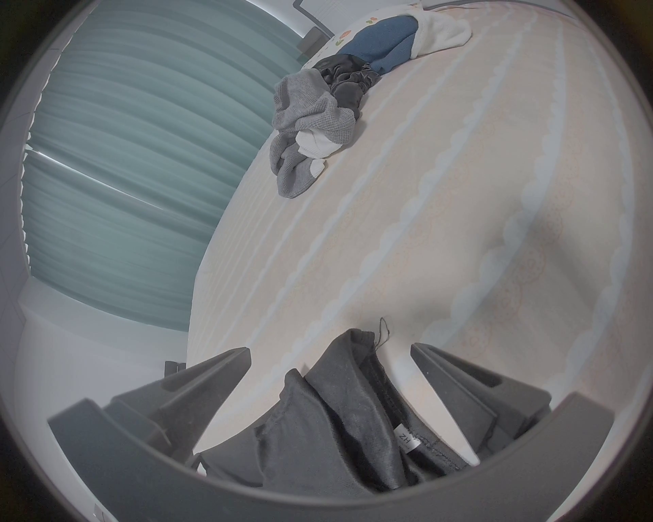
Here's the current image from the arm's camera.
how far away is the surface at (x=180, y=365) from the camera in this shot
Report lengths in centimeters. ~154.5cm
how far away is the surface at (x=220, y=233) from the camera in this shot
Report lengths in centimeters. ~83.1cm
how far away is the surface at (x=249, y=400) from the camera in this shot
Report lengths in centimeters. ~21.2cm
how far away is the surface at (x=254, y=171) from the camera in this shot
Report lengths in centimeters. ~72.5cm
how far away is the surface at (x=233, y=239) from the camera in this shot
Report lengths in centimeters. ~53.3cm
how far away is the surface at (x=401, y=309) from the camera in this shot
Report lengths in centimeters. ~11.6cm
